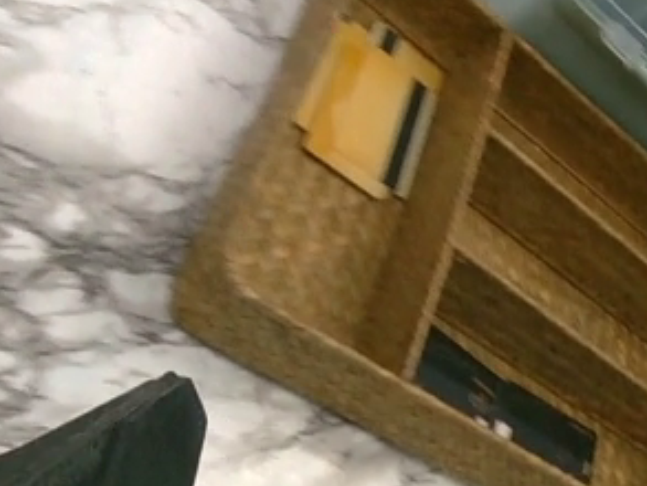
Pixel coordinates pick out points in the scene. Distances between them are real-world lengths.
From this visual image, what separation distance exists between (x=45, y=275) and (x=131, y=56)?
123mm

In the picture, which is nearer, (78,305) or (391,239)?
(78,305)

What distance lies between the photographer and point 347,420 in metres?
0.442

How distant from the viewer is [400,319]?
1.399 ft

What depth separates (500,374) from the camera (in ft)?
1.661

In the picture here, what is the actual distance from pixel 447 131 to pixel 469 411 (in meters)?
0.163

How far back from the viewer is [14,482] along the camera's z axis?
0.103 m

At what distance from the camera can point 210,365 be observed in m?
0.413

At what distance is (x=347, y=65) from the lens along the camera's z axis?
0.515 meters

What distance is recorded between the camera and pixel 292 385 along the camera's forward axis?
0.417 meters

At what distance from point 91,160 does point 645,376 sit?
1.285 feet

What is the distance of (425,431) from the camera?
16.48 inches

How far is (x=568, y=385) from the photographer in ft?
1.682

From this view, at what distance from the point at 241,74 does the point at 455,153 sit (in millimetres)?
122

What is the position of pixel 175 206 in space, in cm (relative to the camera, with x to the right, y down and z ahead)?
(-6.8, -1.7, 43.2)

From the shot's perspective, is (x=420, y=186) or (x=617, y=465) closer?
(x=420, y=186)

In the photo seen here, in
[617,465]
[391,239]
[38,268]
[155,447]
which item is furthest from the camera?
[617,465]

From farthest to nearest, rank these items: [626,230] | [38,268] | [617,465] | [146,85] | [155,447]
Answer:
[626,230] → [617,465] → [146,85] → [38,268] → [155,447]

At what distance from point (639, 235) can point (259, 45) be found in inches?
12.59

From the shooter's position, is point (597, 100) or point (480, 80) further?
point (597, 100)

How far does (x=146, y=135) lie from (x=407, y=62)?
18.2 cm

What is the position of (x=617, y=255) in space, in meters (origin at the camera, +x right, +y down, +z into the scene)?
(0.187, 0.007, 0.533)

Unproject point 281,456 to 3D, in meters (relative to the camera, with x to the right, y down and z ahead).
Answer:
(-0.019, 0.101, 0.416)
